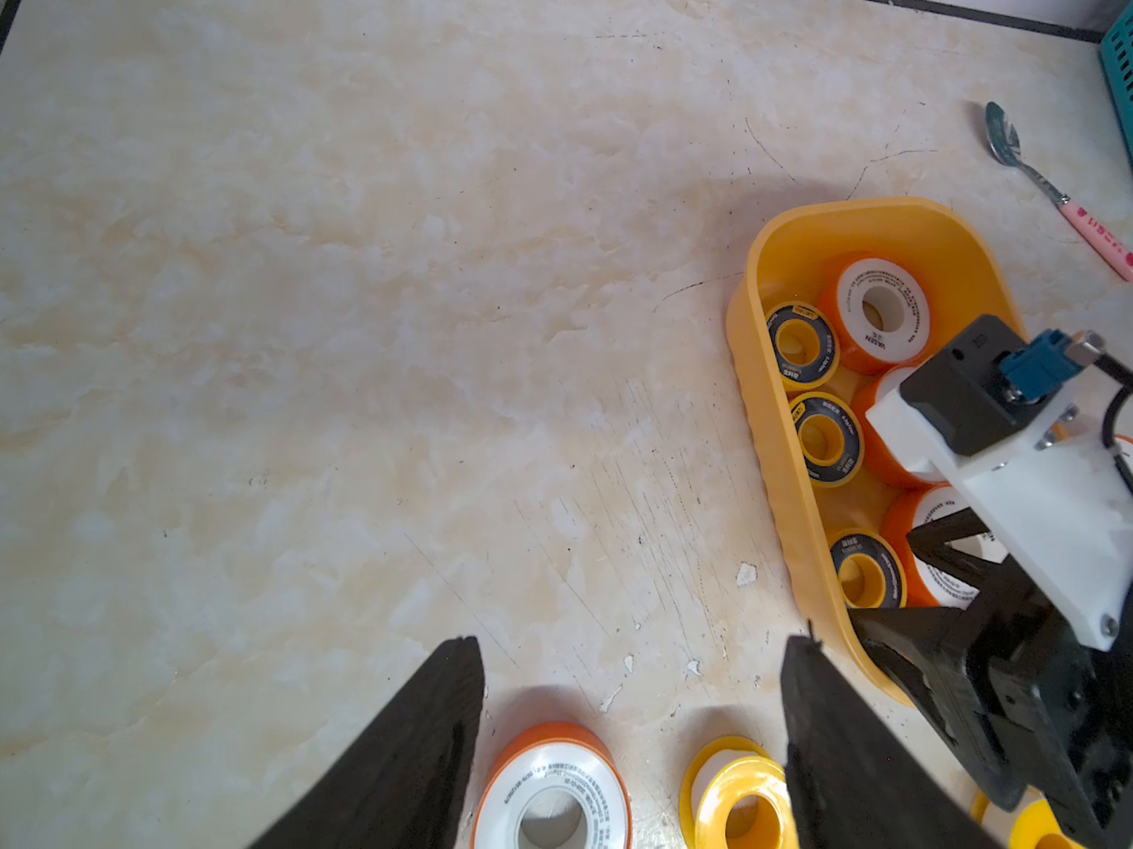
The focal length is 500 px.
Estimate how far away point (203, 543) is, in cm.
24.4
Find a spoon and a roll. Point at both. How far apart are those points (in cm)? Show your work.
Spoon: pixel (1006, 149), depth: about 39.8 cm
Roll: pixel (873, 306), depth: about 33.1 cm
Gap in the image plane: about 19.1 cm
Depth gap = 39.8 - 33.1 = 6.7 cm
Straight-line distance = sqrt(gap in the image plane^2 + depth gap^2) = sqrt(19.1^2 + 6.7^2) = 20.2 cm
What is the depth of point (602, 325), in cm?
30.8
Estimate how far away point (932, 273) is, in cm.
32.9
